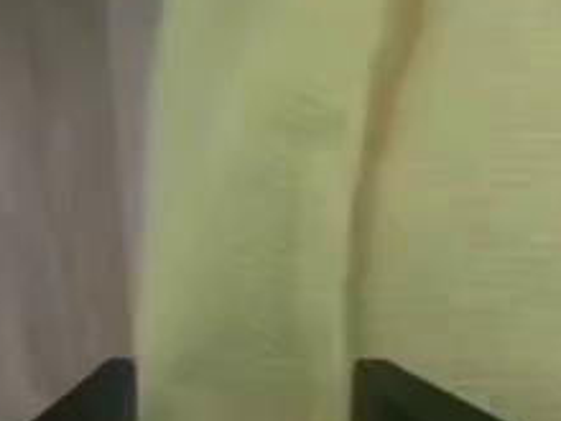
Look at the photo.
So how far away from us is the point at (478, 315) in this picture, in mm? 129 mm
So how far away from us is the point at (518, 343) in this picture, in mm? 127 mm
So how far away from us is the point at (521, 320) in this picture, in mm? 127 mm
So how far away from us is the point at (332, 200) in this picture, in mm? 131 mm
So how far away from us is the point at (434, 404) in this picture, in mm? 91 mm
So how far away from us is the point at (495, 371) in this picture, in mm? 127 mm
